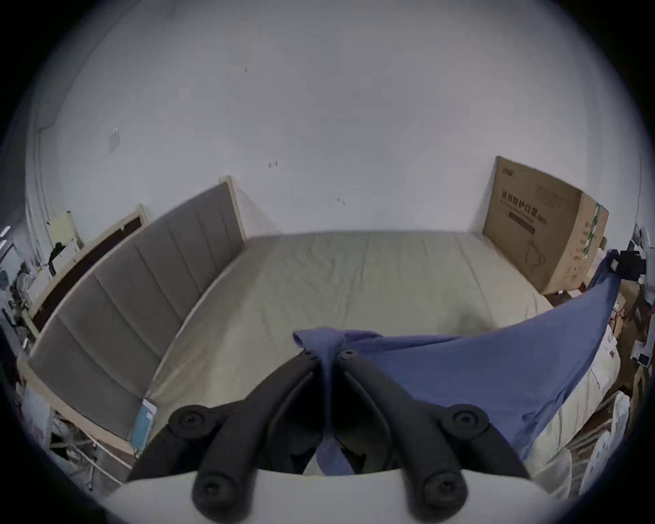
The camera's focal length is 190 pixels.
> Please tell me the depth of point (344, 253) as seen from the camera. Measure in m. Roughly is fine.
0.85 m.
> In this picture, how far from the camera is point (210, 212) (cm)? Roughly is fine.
75 cm.
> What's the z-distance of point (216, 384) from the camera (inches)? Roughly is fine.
15 in.
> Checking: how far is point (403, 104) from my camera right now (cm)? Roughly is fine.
66 cm.
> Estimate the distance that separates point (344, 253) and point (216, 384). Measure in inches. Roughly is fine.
27 in.
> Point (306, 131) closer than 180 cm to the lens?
Yes.
